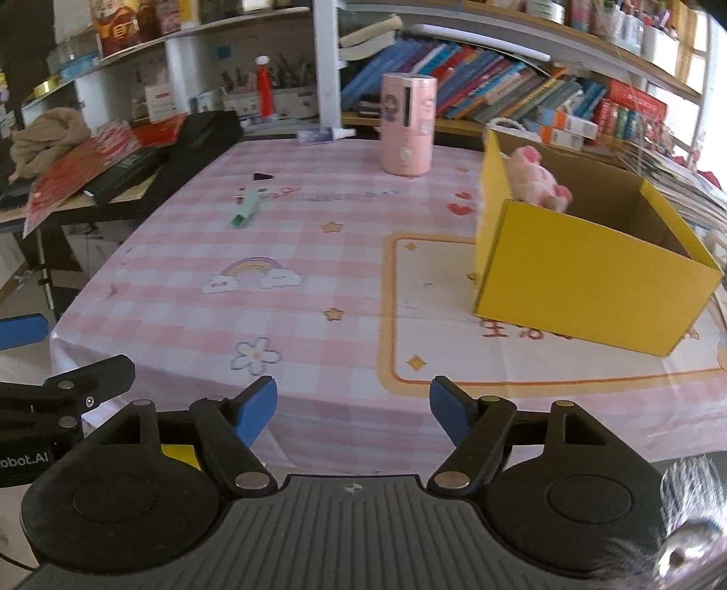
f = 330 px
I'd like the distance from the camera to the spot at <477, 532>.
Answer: It's 43 millimetres away.
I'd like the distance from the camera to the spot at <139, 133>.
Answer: It's 630 millimetres away.
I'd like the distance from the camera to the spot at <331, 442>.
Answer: It's 256 millimetres away.
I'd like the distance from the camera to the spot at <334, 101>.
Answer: It's 619 millimetres away.
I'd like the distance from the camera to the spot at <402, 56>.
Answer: It's 596 millimetres away.
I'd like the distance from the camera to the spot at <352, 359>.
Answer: It's 265 millimetres away.
